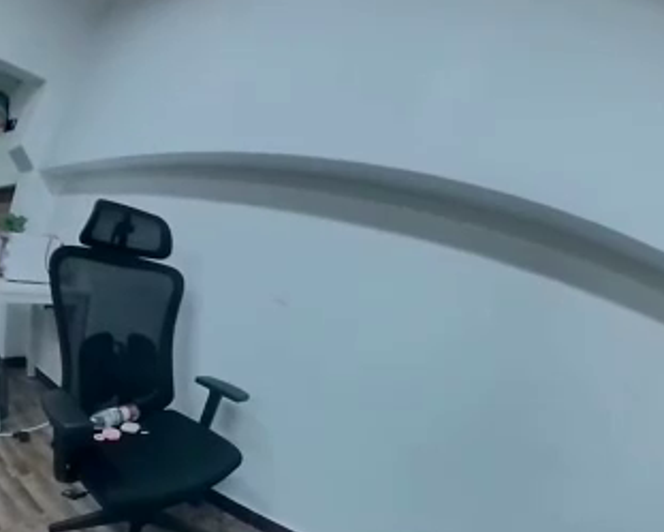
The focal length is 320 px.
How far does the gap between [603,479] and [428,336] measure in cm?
80.8

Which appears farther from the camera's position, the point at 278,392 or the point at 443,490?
the point at 278,392

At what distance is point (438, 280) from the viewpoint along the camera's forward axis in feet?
3.43

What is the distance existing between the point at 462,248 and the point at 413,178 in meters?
0.28

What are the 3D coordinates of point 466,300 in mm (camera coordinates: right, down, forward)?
(433, 95, 997)

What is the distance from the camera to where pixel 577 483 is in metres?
0.71

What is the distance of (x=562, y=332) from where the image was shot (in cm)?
85.7

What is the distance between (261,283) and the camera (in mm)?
1306

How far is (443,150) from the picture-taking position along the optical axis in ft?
3.21

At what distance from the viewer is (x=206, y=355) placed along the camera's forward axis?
1.36 meters

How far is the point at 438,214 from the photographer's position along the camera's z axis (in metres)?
1.09

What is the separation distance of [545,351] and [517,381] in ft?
0.44

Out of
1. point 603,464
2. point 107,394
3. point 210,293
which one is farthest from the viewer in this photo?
point 210,293

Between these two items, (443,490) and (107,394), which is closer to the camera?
(443,490)

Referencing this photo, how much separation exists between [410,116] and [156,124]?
118.2 cm

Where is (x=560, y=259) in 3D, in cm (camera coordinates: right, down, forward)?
(72.1, -6.4, 91.1)

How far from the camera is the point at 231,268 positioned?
4.519 feet

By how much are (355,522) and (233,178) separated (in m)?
1.51

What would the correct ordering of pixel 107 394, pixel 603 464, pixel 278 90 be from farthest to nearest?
pixel 278 90
pixel 107 394
pixel 603 464

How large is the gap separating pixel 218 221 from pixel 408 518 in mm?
1434

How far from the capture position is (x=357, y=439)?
40.75 inches

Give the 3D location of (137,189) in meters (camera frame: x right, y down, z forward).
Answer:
(-1.036, -0.456, 1.742)

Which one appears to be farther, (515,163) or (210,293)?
(210,293)
